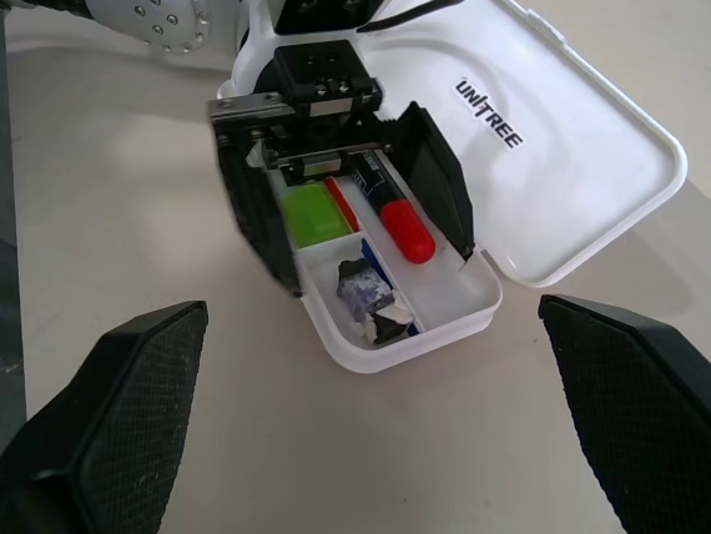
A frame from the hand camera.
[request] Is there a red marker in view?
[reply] Yes
